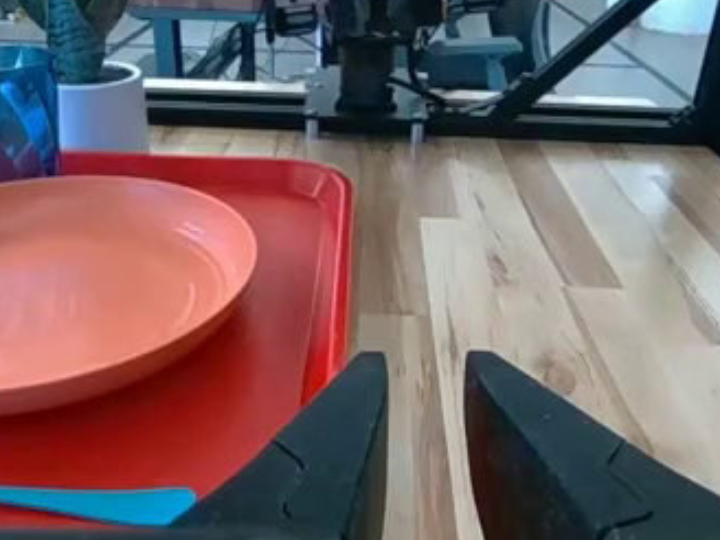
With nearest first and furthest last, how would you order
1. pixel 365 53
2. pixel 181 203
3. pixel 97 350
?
pixel 97 350
pixel 181 203
pixel 365 53

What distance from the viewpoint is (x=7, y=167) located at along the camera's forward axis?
19.91 inches

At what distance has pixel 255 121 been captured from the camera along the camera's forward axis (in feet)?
2.483

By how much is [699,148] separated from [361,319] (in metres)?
0.503

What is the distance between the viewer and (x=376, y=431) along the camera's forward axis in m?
0.078

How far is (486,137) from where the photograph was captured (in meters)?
0.752

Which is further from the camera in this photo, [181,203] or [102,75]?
[102,75]

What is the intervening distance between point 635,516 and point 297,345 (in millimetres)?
349

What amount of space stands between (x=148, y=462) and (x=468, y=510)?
0.469 feet

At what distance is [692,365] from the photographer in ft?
1.311

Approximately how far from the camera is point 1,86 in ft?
1.564

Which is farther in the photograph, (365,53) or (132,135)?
(365,53)

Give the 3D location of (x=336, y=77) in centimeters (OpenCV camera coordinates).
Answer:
(-2.6, -21.4, 79.3)

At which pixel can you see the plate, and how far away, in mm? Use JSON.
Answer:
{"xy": [14, 290], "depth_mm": 443}

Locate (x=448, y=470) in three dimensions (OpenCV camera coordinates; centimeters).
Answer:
(4.0, 9.1, 32.3)

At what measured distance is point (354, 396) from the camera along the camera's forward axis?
3.47 inches

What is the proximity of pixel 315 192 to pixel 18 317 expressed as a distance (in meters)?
0.249

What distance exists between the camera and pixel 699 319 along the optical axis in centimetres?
44.3
